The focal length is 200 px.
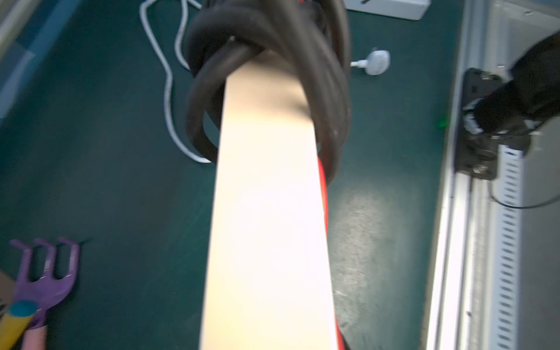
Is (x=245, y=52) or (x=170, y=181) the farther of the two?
(x=170, y=181)

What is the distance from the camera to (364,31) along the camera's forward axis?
37.6cm

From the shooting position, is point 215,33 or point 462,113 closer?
point 215,33

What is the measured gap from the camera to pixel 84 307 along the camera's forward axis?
0.264 meters

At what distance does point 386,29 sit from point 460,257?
40.3cm

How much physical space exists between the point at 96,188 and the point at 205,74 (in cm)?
33.4

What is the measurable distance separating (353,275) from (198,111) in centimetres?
30.0

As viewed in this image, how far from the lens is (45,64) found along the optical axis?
0.325 meters

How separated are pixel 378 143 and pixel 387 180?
6.1 centimetres

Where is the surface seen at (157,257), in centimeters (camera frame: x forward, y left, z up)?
(28.1, 17.0, -9.3)

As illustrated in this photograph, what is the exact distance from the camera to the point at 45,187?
0.289 m

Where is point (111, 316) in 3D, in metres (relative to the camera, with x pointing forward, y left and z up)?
(0.264, 0.223, -0.160)

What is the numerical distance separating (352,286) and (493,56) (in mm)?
490

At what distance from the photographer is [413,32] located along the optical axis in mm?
383

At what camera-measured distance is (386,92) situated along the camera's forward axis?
354 mm

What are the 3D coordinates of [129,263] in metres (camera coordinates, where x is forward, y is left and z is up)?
(0.277, 0.208, -0.098)

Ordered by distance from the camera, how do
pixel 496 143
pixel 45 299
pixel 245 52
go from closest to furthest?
1. pixel 245 52
2. pixel 45 299
3. pixel 496 143

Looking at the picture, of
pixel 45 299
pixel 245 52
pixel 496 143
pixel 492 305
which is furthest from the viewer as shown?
pixel 496 143

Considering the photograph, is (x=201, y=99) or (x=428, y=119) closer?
(x=201, y=99)

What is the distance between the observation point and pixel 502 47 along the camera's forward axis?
38.2 centimetres

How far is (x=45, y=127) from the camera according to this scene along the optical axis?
30.6 cm

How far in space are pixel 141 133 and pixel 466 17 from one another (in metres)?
0.651

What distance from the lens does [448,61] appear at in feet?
1.230
